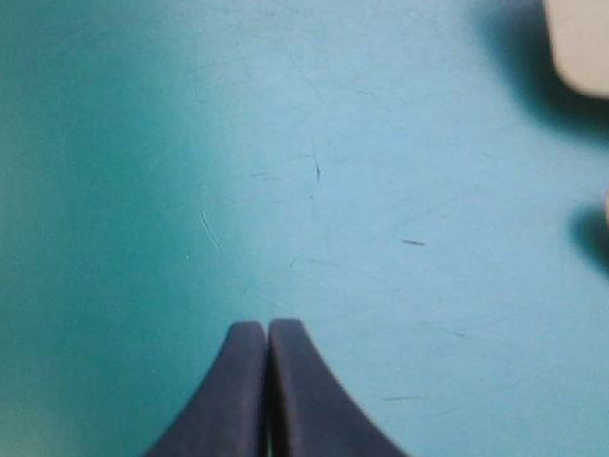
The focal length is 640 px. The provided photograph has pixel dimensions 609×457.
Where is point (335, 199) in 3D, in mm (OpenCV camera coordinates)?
(13, -13, 278)

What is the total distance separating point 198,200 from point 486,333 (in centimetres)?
12.9

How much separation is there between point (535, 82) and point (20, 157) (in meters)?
0.24

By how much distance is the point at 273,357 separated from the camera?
10.0cm

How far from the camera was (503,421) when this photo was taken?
25.0cm

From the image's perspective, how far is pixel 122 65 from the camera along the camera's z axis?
0.30 metres

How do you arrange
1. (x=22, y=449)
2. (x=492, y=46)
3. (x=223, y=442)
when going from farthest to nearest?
(x=492, y=46), (x=22, y=449), (x=223, y=442)

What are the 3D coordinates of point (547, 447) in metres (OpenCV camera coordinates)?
(0.088, 0.080, 0.248)

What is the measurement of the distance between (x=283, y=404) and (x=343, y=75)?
232 millimetres

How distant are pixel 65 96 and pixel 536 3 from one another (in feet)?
0.75

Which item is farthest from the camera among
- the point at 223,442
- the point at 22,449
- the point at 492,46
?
the point at 492,46

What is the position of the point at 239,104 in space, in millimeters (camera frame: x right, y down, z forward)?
(-30, -57, 293)

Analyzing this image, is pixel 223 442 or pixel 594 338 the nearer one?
pixel 223 442

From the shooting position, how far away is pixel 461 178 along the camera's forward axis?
283 millimetres

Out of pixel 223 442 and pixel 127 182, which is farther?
pixel 127 182

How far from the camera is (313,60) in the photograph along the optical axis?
0.30 metres

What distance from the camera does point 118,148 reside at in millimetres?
283

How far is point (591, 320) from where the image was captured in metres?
0.27

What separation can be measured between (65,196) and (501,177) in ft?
0.62

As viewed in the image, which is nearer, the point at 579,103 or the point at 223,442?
the point at 223,442

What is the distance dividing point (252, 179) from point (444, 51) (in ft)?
0.36

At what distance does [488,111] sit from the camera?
0.29m

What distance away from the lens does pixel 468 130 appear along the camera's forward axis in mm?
292
